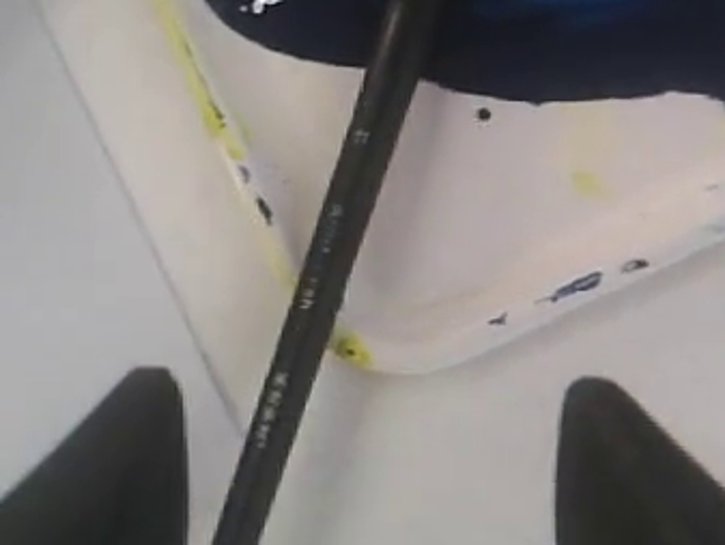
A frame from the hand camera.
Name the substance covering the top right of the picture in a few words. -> Dark blue paint
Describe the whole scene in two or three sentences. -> A dark, slim handle with faint lettering lies diagonally across the rounded corner of a white, paint-stained tray. Dark blue paint covers the top of the view, and yellow and blue marks dot the tray's rim. Two dark gripper fingers show at the lower left and lower right, over a pale surface.
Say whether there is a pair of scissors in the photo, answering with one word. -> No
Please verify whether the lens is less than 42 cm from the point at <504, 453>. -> yes
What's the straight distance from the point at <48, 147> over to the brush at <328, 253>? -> roughly 8.6 cm
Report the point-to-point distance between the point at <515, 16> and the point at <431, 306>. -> roughly 7.9 cm
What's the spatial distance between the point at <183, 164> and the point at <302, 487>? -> roughly 9.0 cm
